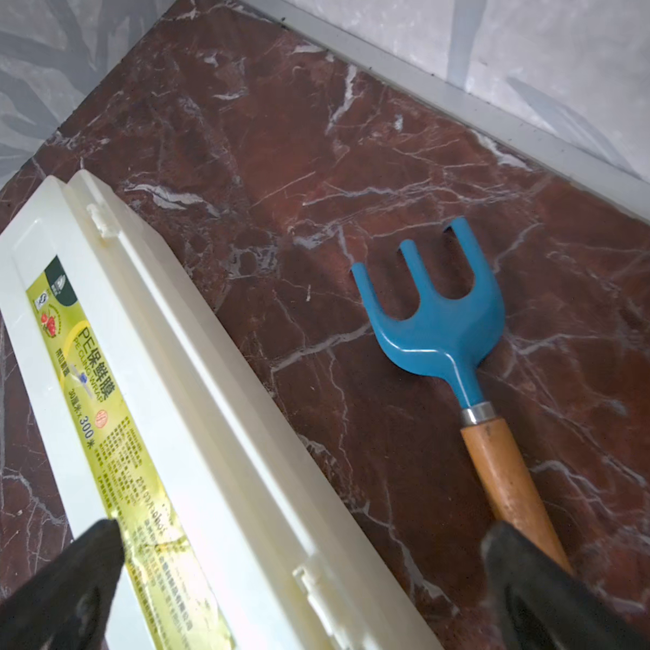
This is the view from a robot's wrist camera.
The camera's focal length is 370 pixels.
**Determine which is closer to the fingertips between the handle at pixel (518, 506) and the yellow-green label.**
The yellow-green label.

